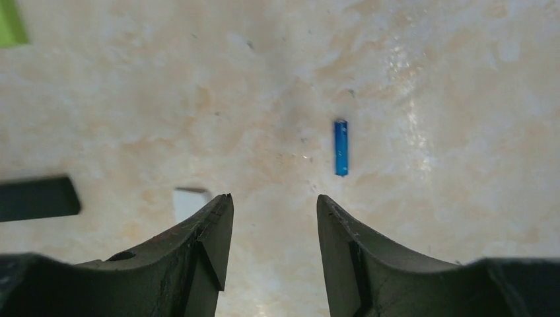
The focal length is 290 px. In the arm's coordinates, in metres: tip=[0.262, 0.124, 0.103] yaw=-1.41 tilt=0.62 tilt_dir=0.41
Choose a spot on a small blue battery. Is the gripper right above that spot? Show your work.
Small blue battery: pixel (341, 125)
Spot straight below the gripper: (294, 156)
Offset right in the image ≈ 0.036 m
Offset up in the image ≈ 0.027 m
Image right, in the arm's axes = (cos(yaw), sin(yaw)) = (cos(-1.41), sin(-1.41)) = (0.160, -0.987)
Image up, in the arm's axes = (-sin(yaw), cos(yaw)) = (0.987, 0.160)
Move = offset right * image right + offset up * image up = 0.036 * (0.160, -0.987) + 0.027 * (0.987, 0.160) = (0.032, -0.031) m
New position = tip + move = (0.262, 0.124) + (0.032, -0.031) = (0.294, 0.093) m
Distance to move = sqrt(0.032^2 + (-0.031)^2) = 0.045 m
Lined up (within 0.02 m)? 0.045 >= 0.02, so no
